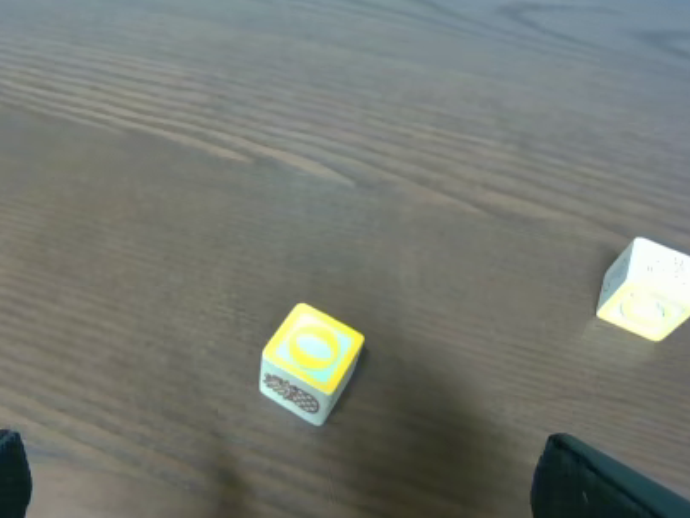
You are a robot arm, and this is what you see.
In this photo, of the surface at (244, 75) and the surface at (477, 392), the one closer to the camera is the surface at (477, 392).
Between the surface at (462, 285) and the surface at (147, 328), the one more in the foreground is the surface at (147, 328).
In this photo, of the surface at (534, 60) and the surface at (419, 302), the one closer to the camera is the surface at (419, 302).
